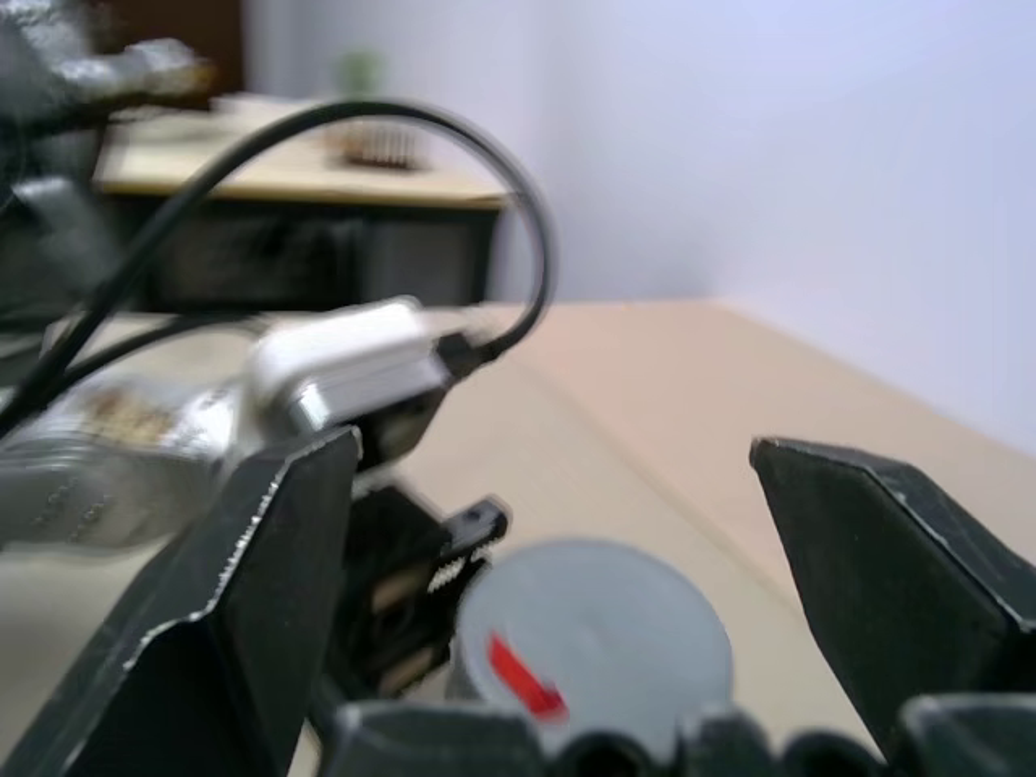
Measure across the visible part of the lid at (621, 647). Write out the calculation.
Actual size ≈ 5.6 cm
Edges: (456, 634), (732, 656)
Size in pixels = √((732 − 456)² + (656 − 634)²) = 277 px
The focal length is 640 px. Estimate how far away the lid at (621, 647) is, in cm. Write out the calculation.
Distance = focal length × actual size ÷ size in pixels = 640 × 5.6 ÷ 277 = 12.9 cm
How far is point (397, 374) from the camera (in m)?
0.16
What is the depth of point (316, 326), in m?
0.16
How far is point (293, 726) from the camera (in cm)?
7.1
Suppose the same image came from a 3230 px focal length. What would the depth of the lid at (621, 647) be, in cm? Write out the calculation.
Distance = focal length × actual size ÷ size in pixels = 3230 × 5.6 ÷ 277 = 65.3 cm
